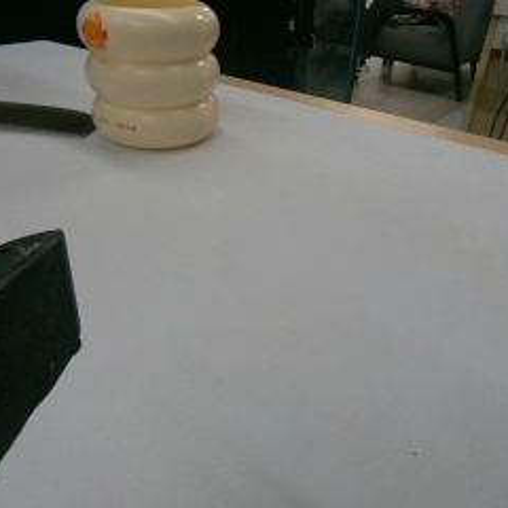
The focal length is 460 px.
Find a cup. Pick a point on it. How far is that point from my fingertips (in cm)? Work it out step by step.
Where the fingertips would meet: pixel (306, 280), depth ~ 11.2 cm
Cup: pixel (149, 73), depth ~ 32.4 cm
Forward = object depth - fingertip depth = 32.4 - 11.2 = 21.2 cm
Right of the fingertips ~ -9.4 cm
Down from the fingertips ~ -13.4 cm
Distance = sqrt(forward**2 + right**2 + down**2) = sqrt(21.2**2 + (-9.4)**2 + (-13.4)**2) = 26.8 cm
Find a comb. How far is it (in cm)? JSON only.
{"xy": [22, 115], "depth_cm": 38.2}
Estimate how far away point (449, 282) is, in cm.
23.6
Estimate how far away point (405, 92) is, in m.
3.261
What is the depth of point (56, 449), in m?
0.151
